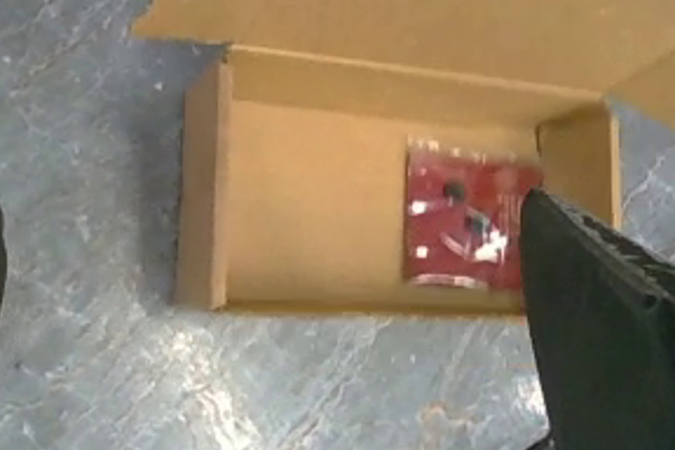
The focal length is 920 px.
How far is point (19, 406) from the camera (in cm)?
33.9
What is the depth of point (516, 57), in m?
0.357
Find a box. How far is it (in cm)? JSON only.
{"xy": [394, 8], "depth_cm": 32.0}
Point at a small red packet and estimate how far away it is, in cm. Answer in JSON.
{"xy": [462, 200], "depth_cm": 42.2}
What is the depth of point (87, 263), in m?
0.361
